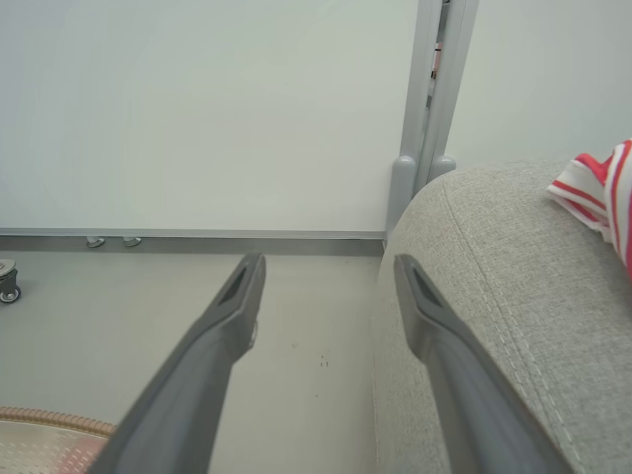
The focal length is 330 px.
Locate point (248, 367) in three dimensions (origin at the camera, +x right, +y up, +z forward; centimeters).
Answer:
(-10.2, -19.7, 48.7)

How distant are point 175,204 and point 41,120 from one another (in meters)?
0.254

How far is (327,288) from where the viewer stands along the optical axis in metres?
0.613

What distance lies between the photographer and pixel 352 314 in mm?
561

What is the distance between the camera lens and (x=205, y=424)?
66mm

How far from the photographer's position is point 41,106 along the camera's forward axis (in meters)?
0.519

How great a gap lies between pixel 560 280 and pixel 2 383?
0.706 m

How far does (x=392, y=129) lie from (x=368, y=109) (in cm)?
5.1

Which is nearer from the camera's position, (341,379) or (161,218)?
(341,379)

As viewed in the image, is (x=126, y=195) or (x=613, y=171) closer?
(x=613, y=171)

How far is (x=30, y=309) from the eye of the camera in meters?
0.586

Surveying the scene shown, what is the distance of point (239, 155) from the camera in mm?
555

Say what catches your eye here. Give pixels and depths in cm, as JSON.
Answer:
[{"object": "large grey woven-fabric seat cushion", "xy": [522, 283], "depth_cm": 16.4}]

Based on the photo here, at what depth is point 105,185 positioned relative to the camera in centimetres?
60.1

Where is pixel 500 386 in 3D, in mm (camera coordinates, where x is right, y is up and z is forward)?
(37, -30, 63)

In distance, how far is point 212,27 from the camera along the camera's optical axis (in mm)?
447

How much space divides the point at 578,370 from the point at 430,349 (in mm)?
91
